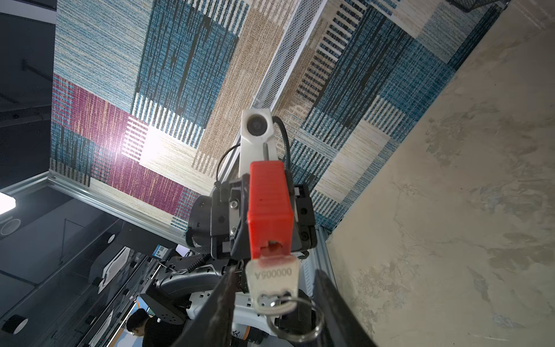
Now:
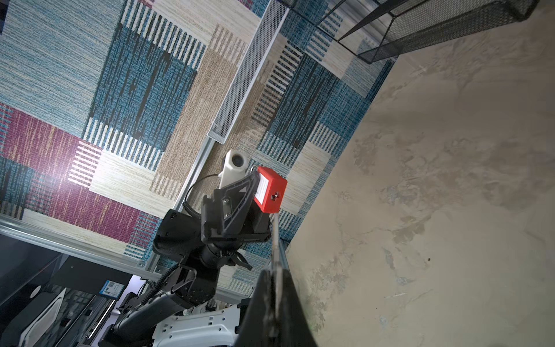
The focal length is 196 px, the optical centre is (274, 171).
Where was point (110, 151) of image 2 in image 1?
[155, 127]
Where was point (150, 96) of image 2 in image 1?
[191, 69]
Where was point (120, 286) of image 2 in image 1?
[169, 251]
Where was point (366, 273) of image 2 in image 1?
[439, 295]
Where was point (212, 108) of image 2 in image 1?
[254, 81]
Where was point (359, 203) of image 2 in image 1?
[431, 202]
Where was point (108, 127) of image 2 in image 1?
[153, 102]
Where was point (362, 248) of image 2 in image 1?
[434, 260]
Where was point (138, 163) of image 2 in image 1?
[181, 140]
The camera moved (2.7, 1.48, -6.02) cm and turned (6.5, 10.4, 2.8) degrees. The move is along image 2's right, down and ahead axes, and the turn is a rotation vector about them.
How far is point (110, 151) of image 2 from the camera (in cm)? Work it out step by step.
Same point in image 1: (155, 127)
Lens distortion: small
Corrected for the turn = (155, 127) rotated by (-6.5, -10.4, -2.8) degrees = (101, 153)
Disparity in x = 101 - 110 = -9 px, too small to triangulate
Depth ≈ 59.3 cm
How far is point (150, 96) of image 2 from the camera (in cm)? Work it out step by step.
Same point in image 1: (191, 69)
Lens distortion: small, but non-square pixels can throw off triangulation
Depth ≈ 57.0 cm
